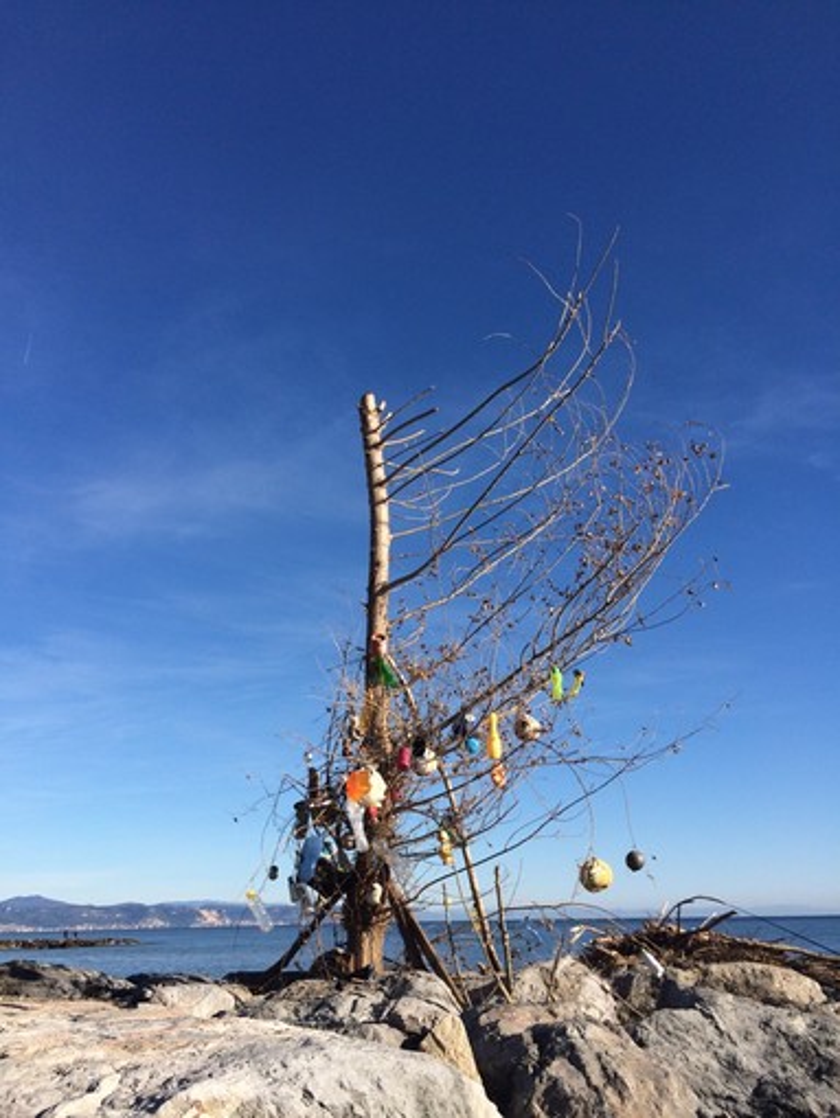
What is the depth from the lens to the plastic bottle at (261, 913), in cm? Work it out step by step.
Opposite edges: (248, 890), (269, 932)
Actual span across the line of sight ≈ 30.8 cm
Apparent span = √((269 − 248)² + (932 − 890)²) = 47 px
Focal length ≈ 1060 px
Depth = focal length × actual span / apparent span = 1060 × 30.8 / 47 = 694.6 cm
